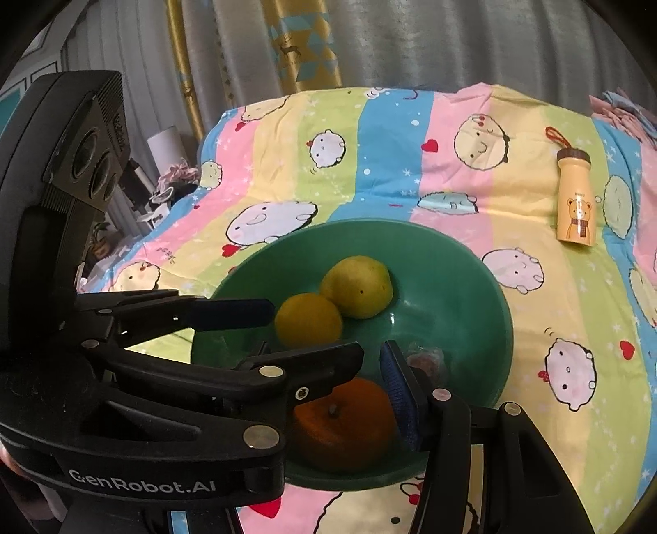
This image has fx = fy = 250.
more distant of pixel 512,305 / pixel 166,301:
pixel 512,305
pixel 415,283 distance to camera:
21.7 cm
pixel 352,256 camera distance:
22.5 cm
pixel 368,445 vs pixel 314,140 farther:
pixel 314,140
